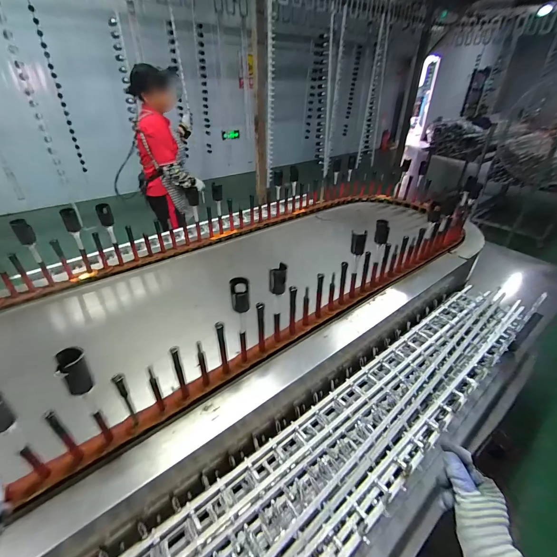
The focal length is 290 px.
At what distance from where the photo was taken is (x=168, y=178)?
1854 millimetres

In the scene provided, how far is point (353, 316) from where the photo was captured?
2.955 ft

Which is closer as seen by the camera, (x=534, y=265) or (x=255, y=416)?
(x=255, y=416)

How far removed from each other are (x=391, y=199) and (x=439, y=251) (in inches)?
24.28

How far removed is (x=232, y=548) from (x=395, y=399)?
1.634ft

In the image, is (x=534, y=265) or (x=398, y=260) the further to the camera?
(x=534, y=265)

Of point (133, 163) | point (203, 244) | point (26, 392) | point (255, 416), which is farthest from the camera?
point (133, 163)

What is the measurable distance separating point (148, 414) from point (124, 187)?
70.45 inches

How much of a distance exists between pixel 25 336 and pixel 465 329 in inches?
54.55

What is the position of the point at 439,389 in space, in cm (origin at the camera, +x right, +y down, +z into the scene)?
(44.8, 30.9, 81.8)

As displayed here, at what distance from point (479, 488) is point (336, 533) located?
0.299 m

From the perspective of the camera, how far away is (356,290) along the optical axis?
0.958 meters

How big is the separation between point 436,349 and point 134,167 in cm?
202.2

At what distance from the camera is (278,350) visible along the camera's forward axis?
755 millimetres

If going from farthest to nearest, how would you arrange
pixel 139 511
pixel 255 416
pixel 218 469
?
1. pixel 255 416
2. pixel 218 469
3. pixel 139 511

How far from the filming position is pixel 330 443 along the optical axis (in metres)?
0.708

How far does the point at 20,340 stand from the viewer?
894 millimetres

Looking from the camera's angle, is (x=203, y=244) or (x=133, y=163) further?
(x=133, y=163)

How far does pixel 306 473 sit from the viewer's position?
25.76 inches

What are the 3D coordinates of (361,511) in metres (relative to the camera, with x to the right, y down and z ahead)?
(0.160, 0.451, 0.570)

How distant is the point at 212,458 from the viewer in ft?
2.197

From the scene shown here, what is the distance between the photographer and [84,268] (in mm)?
1001

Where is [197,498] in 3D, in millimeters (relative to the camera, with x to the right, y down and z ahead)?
(-165, 451, 604)
